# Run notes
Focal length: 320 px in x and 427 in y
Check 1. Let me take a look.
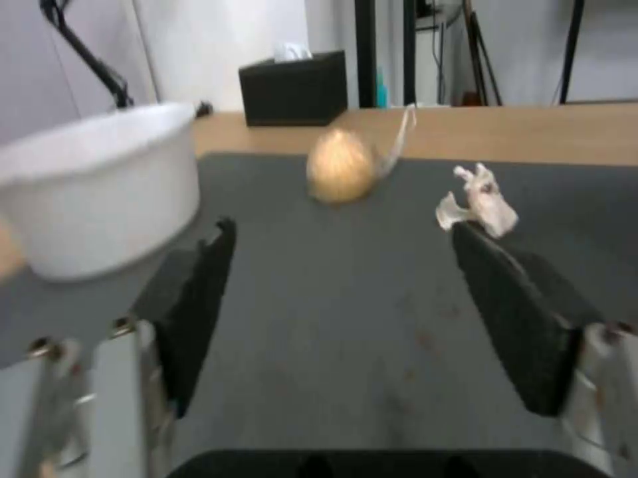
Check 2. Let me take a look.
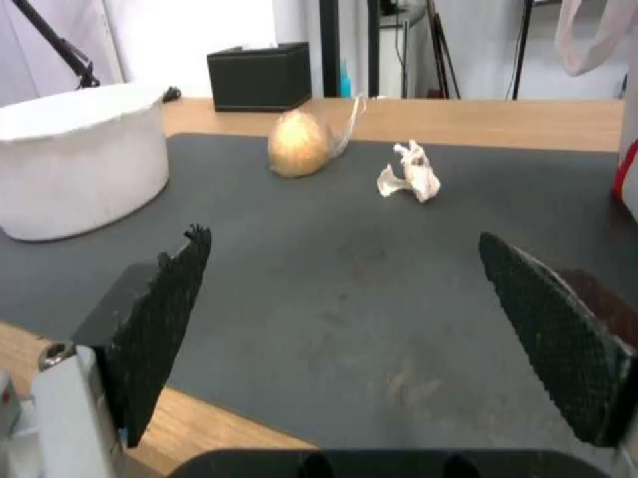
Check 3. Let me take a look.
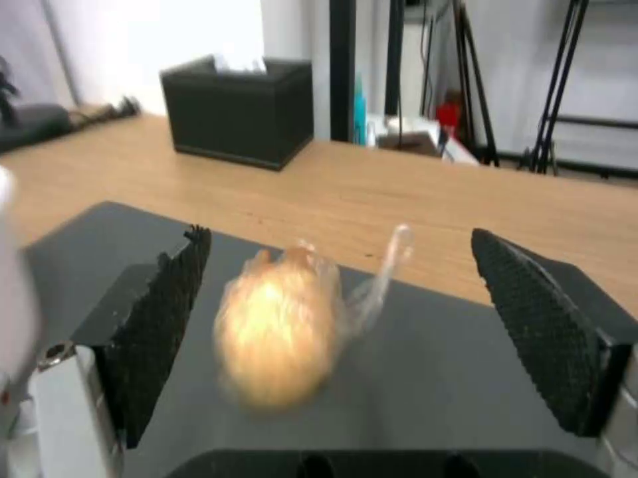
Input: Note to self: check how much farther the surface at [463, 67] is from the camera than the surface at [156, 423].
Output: approx. 1.952 metres
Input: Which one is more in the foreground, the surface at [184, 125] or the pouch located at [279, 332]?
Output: the pouch located at [279, 332]
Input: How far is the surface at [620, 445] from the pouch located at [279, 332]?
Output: approx. 0.148 metres
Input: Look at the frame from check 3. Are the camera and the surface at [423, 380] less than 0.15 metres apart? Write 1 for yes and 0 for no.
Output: 0
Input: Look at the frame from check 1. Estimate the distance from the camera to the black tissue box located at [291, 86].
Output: approx. 0.651 metres
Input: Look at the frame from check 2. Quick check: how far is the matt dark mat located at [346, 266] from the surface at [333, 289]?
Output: approx. 0.028 metres
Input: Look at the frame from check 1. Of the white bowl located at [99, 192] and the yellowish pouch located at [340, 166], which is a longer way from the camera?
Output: the yellowish pouch
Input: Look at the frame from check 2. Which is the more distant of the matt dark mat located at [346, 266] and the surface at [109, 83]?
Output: the surface at [109, 83]
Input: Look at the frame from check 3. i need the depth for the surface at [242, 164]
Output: approx. 0.482 metres
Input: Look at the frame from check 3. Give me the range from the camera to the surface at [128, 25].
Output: approx. 0.619 metres
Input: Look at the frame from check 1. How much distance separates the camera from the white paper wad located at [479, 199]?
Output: approx. 0.298 metres
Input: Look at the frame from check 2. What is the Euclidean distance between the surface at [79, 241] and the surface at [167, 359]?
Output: approx. 0.354 metres
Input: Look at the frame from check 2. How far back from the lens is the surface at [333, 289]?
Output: approx. 0.266 metres
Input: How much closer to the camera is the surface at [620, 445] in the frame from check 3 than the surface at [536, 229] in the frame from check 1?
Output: 0.227 metres
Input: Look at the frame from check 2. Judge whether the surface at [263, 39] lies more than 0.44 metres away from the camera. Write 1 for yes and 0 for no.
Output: 1
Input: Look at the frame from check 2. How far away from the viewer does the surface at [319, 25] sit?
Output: approx. 0.964 metres
